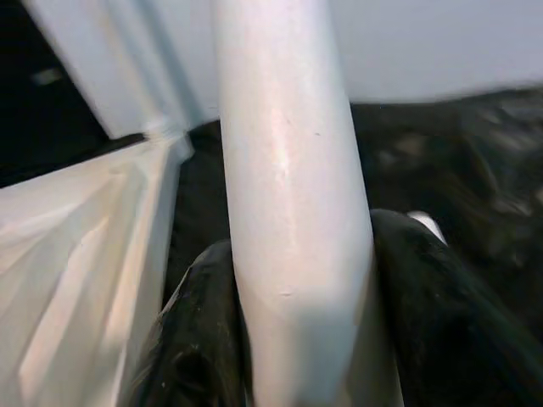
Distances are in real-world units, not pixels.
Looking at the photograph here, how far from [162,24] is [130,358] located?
40.4 centimetres

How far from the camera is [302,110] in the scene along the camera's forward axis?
72 millimetres

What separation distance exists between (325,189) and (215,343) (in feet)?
0.12

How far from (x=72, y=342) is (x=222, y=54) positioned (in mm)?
223

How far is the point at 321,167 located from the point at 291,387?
0.04m

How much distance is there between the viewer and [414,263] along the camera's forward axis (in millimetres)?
64

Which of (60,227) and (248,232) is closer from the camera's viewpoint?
(248,232)

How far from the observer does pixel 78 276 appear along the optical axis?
275 mm

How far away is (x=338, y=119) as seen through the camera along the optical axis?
0.245ft

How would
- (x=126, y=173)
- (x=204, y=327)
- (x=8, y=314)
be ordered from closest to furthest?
(x=204, y=327), (x=8, y=314), (x=126, y=173)

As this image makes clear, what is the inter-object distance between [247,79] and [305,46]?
1.4cm

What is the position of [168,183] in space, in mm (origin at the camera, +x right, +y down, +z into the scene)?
(-115, -18, 382)

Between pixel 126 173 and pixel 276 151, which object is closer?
pixel 276 151

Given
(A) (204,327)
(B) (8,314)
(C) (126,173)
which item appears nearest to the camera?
(A) (204,327)

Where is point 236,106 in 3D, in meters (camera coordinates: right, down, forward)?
(-0.008, -0.021, 0.077)

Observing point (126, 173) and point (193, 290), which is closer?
point (193, 290)

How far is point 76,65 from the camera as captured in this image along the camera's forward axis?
49.7 cm

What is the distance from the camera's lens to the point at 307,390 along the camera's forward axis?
6.5cm

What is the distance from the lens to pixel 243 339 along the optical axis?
70 mm

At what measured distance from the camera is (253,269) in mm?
69

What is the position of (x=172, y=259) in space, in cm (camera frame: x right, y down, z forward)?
(-8.6, 5.1, 29.6)

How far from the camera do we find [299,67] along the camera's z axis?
0.07 m
